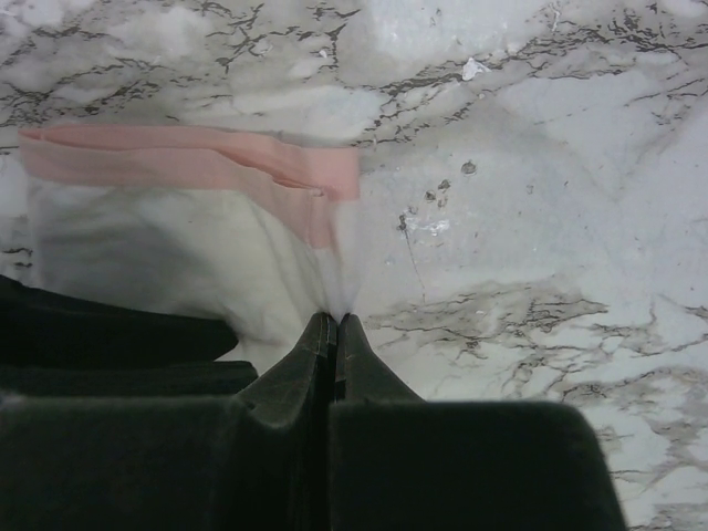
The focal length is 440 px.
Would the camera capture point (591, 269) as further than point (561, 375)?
No

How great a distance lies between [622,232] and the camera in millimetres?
194

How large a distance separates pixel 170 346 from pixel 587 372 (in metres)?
0.205

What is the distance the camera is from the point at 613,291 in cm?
20.6

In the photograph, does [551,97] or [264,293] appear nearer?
[551,97]

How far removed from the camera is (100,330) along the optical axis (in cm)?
16.5

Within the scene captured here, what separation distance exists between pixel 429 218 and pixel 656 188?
100 millimetres

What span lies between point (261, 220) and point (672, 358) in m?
0.219

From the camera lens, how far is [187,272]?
19.1 centimetres

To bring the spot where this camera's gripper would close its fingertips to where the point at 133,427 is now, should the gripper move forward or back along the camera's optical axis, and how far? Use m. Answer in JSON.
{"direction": "back", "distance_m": 0.117}

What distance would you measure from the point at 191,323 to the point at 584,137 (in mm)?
183

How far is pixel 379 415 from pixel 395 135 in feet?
0.509

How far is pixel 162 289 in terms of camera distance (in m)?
0.194

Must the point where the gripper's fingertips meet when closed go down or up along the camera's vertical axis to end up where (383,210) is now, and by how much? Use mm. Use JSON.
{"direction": "up", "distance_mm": 44}

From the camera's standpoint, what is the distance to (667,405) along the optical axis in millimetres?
236

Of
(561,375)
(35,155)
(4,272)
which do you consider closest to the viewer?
(35,155)

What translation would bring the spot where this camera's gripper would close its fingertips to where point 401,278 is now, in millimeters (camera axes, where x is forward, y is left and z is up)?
(49, -26, 15)

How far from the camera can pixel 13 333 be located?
14.7 centimetres

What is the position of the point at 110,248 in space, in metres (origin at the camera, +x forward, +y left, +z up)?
(0.186, 0.107, 0.009)

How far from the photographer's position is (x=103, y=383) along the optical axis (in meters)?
0.131

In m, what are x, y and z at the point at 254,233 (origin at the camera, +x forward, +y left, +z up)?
(0.185, 0.044, 0.015)

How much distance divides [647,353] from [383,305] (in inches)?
5.58

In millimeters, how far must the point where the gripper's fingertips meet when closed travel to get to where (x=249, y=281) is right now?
62

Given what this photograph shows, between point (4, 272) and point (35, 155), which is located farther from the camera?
point (4, 272)

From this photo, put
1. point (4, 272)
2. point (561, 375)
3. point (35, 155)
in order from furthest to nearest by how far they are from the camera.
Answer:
point (561, 375) > point (4, 272) > point (35, 155)

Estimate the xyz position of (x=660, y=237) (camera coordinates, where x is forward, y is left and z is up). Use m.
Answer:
(0.196, -0.139, 0.014)

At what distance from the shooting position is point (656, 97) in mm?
172
